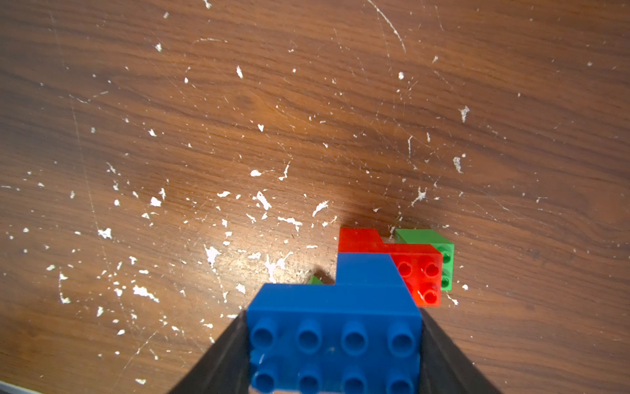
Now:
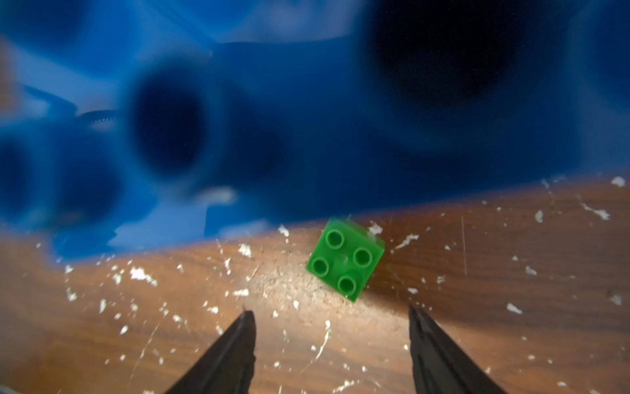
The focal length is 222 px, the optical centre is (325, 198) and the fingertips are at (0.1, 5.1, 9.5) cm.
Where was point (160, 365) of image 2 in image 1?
[155, 360]
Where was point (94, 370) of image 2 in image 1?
[85, 361]
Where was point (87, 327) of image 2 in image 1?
[80, 326]
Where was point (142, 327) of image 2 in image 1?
[140, 331]
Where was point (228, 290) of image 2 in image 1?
[223, 313]
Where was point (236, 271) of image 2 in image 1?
[231, 301]
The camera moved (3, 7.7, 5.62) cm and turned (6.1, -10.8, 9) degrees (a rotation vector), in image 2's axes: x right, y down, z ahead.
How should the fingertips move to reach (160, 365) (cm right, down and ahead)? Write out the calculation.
In image 1: (155, 360)
Lens distortion: small
Without the rotation = (155, 360) rotated by (-6.1, 10.8, -9) degrees = (229, 400)
Disparity in x = 229 - 160 = 69 px
Pixels from centre = 229 - 325 = -96 px
Depth = (focal length * move right - pixels from centre * move ahead) / disparity = (222 * 3 - (-96) * 5.62) / 69 = (666 - (-539.52)) / 69 = 1205.52 / 69 = 17.5 cm
Right of the camera ≈ -13.2 cm
Down from the camera ≈ 12.3 cm
Offset = (right, down, depth) - fingertips = (-13.2, 12.3, 17.5) - (0.1, 5.1, 9.5) = (-13.3, 7.2, 8.0) cm
Would closing now pinch that exact spot? no
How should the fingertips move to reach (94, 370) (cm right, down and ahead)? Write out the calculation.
In image 1: (85, 361)
Lens distortion: small
Without the rotation = (85, 361) rotated by (-6.1, 10.8, -9) degrees = (171, 401)
Disparity in x = 171 - 94 = 77 px
Pixels from centre = 171 - 325 = -154 px
Depth = (focal length * move right - pixels from centre * move ahead) / disparity = (222 * 3 - (-154) * 5.62) / 77 = (666 - (-865.48)) / 77 = 1531.48 / 77 = 19.9 cm
Right of the camera ≈ -20.9 cm
Down from the camera ≈ 14.4 cm
Offset = (right, down, depth) - fingertips = (-20.9, 14.4, 19.9) - (0.1, 5.1, 9.5) = (-21.0, 9.3, 10.4) cm
Would closing now pinch that exact spot? no
